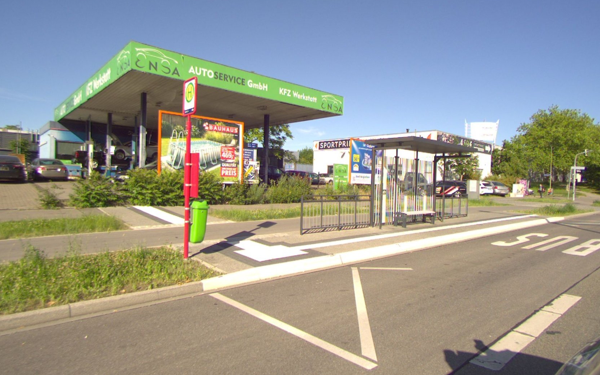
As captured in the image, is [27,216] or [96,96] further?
[96,96]

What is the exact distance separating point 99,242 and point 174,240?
1.43 metres

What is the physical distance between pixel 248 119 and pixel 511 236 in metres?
19.0

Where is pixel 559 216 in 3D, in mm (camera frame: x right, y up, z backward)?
(12465, -1334, -17624)

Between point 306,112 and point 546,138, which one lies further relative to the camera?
point 546,138

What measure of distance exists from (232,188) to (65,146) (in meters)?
20.1

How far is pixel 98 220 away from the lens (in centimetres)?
881

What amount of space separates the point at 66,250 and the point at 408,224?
9372 mm

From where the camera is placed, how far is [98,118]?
27.7 meters

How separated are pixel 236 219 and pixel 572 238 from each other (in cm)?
997

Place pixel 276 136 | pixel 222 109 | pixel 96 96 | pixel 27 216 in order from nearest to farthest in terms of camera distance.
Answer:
pixel 27 216, pixel 96 96, pixel 222 109, pixel 276 136

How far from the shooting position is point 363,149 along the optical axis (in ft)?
73.9

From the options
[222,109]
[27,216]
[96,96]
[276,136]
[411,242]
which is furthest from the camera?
[276,136]

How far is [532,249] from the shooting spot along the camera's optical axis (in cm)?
885

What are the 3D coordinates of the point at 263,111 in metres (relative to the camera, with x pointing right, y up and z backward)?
(-2.36, 4.74, -23.11)

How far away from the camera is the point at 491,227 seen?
39.8 ft

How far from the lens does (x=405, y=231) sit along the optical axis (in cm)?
1014

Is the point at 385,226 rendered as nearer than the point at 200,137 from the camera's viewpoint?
Yes

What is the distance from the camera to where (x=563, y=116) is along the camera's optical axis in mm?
72450

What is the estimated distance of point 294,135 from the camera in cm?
5335

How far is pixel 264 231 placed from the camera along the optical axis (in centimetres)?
910

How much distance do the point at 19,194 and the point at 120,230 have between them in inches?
324

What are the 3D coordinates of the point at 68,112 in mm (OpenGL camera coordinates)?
(-15721, 4877, -23836)
